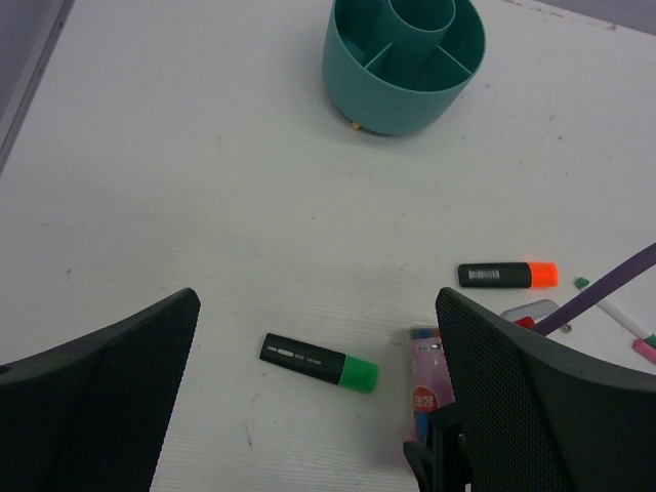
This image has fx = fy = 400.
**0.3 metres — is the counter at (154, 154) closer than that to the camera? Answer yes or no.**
no

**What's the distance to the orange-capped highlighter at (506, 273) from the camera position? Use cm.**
40.2 centimetres or so.

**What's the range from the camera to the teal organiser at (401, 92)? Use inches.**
Approximately 13.7 inches.

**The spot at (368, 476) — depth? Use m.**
The spot at (368, 476) sits about 0.344 metres away.

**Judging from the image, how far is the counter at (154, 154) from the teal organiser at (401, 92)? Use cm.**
24.1 centimetres or so.

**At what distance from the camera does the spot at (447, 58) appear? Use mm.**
Somewhere near 361 millimetres.

